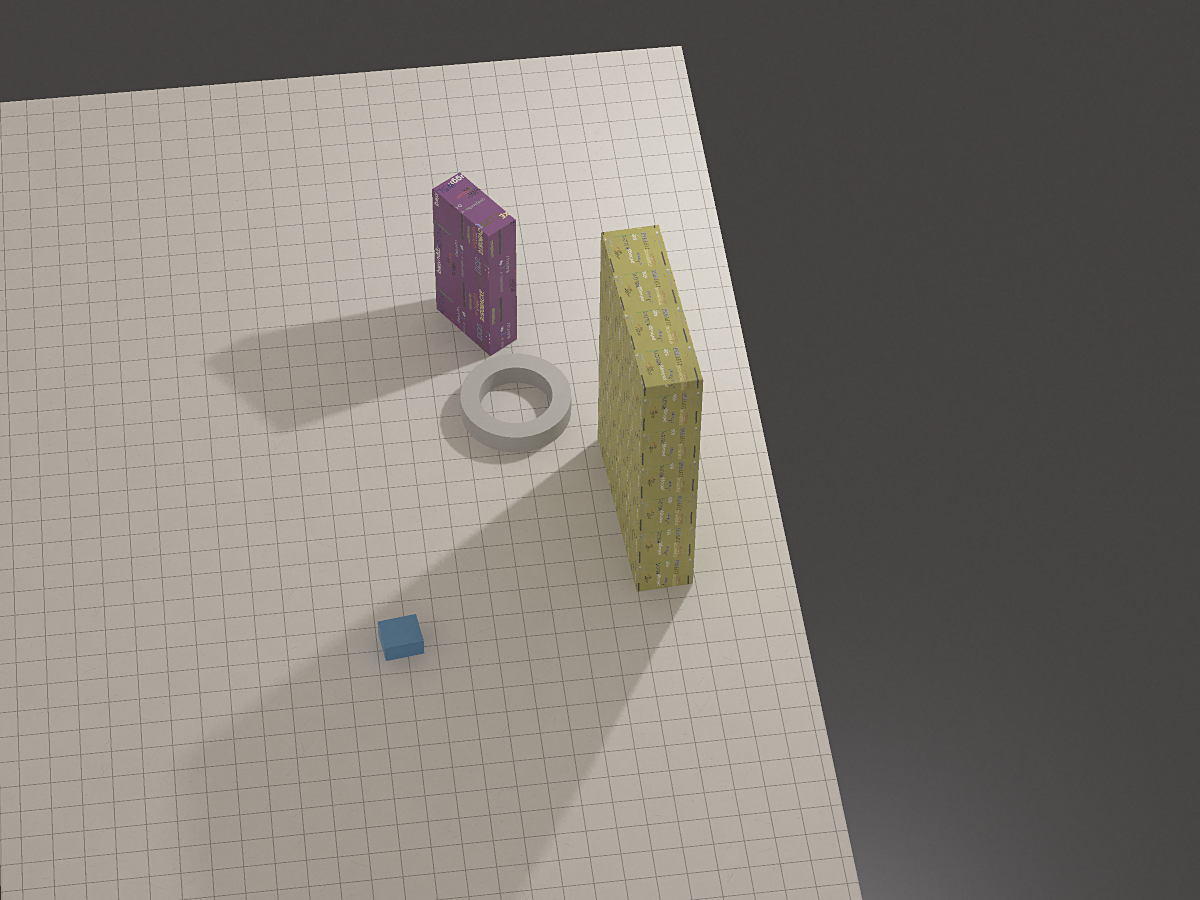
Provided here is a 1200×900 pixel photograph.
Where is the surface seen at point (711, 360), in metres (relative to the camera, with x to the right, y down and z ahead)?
(0.117, -0.094, 3.633)

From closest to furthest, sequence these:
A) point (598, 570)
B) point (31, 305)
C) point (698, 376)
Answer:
point (698, 376) < point (598, 570) < point (31, 305)

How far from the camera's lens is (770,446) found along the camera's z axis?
4386 mm

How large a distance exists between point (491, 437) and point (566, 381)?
0.343ft

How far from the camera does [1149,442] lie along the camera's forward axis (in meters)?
4.397

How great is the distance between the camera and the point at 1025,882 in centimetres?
396.9

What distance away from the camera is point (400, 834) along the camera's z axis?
127.83 inches

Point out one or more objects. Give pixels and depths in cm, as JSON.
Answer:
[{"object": "block", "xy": [400, 637], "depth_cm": 336.8}, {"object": "box", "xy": [648, 407], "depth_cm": 322.0}]

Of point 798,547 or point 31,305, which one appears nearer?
point 31,305

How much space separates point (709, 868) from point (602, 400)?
0.520 metres

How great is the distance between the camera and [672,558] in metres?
3.403

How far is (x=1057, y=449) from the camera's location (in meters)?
4.388

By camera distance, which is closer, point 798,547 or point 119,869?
point 119,869

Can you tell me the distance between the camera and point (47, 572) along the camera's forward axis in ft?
11.294

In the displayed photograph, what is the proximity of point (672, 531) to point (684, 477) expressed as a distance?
81 mm

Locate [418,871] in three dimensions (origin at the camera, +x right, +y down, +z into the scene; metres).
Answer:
(-0.169, 0.393, 3.221)

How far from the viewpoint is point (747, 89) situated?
4802 mm

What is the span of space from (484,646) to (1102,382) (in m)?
1.345
